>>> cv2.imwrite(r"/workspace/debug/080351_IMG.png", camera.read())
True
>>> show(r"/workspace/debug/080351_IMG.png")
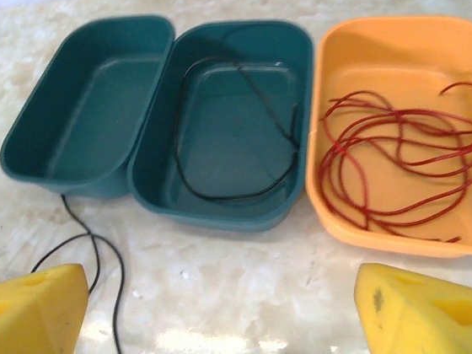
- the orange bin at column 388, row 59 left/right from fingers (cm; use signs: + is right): +19.6
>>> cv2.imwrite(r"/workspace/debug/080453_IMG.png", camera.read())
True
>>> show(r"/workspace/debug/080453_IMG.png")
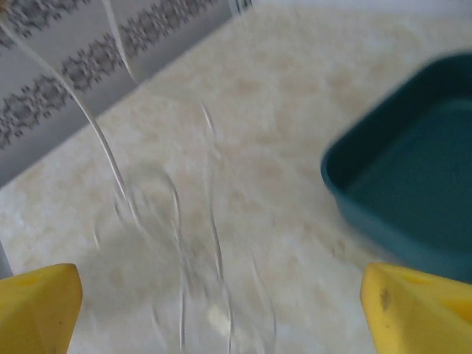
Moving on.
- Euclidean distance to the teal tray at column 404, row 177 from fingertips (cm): 31.7
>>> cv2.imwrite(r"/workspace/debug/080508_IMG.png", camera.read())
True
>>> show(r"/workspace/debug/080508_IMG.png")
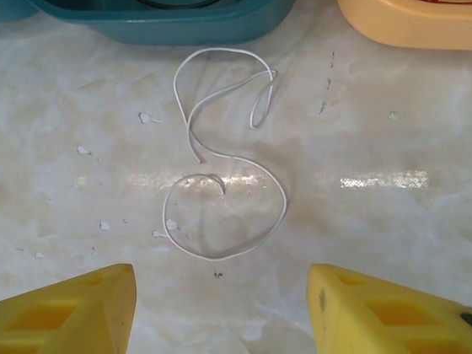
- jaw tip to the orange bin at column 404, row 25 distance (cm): 14.3
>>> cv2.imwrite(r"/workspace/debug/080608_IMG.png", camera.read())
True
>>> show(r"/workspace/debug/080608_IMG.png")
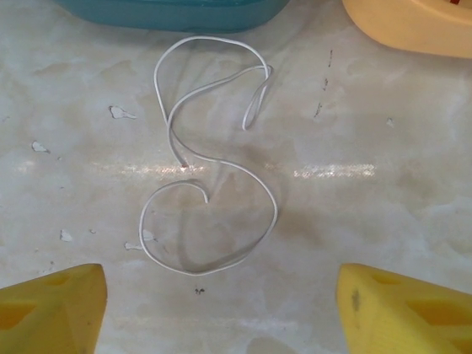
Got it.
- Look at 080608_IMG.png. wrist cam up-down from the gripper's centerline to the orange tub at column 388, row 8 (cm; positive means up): +6.8
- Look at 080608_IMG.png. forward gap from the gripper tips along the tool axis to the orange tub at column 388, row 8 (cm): 8.3
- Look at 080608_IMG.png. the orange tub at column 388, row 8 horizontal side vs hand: right
